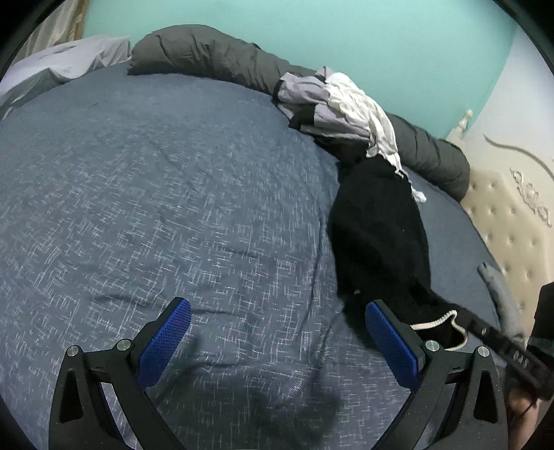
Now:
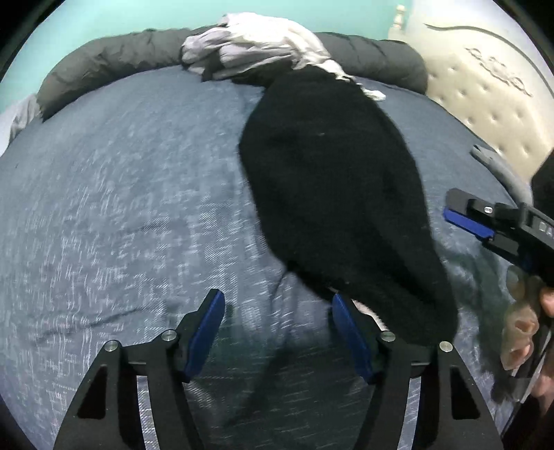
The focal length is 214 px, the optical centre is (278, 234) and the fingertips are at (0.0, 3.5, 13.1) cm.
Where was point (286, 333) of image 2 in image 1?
[323, 358]
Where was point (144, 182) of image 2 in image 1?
[246, 213]
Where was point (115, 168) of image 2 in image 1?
[217, 182]
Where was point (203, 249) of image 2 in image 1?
[282, 287]
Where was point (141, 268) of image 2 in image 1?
[234, 283]
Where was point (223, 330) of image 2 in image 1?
[284, 345]
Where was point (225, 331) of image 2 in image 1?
[288, 346]
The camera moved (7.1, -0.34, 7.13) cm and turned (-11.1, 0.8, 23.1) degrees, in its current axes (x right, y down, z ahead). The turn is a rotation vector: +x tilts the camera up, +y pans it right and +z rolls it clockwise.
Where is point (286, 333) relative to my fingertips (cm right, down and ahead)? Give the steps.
Match in image 1: (323, 358)
Lens distortion: too large to triangulate
Estimated depth ≈ 12.4 cm
Right of the camera ≈ 0.5 cm
Down from the camera ≈ 6.2 cm
Offset = (right, down, depth) − fingertips = (0.5, 6.2, 12.4) − (0.0, 3.5, 13.1) = (0.5, 2.7, -0.7) cm
Would closing now pinch that exact spot? no
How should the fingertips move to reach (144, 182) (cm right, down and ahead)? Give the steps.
Match in image 1: (246, 213)
Lens distortion: too large to triangulate
Estimated depth ≈ 17.5 cm
Right of the camera ≈ -13.2 cm
Down from the camera ≈ -5.1 cm
Offset = (right, down, depth) − fingertips = (-13.2, -5.1, 17.5) − (0.0, 3.5, 13.1) = (-13.2, -8.6, 4.4) cm
Would closing now pinch that exact spot? no
